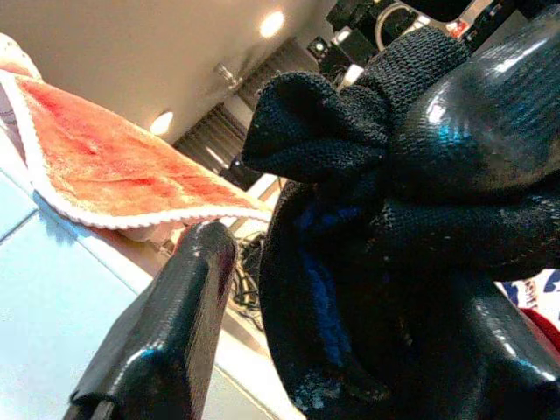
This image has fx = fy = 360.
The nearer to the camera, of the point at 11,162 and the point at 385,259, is the point at 385,259.
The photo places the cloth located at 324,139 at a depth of 0.072 m.
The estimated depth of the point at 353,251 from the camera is 0.080 m.
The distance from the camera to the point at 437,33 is 0.078 m.
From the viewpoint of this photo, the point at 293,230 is 0.087 m away.
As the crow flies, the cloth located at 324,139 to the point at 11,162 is 0.350 m.
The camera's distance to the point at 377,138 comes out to 0.070 m.
